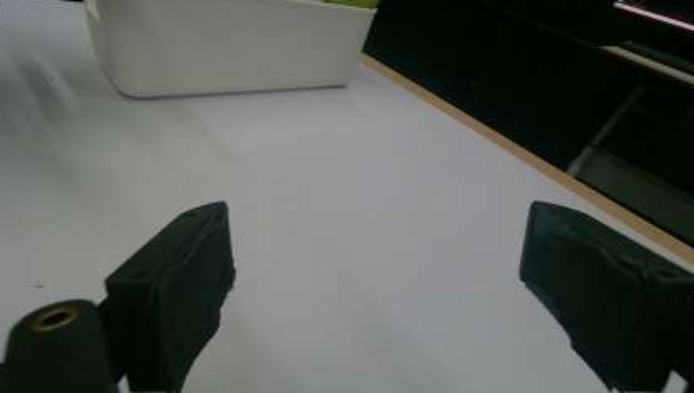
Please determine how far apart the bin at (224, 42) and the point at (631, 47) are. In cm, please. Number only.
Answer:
144
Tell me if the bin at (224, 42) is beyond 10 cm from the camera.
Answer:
yes
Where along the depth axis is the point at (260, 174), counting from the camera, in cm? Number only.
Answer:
27
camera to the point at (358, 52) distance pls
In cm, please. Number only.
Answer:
43
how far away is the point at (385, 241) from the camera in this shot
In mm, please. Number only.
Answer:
254
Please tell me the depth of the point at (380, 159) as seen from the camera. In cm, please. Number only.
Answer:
34
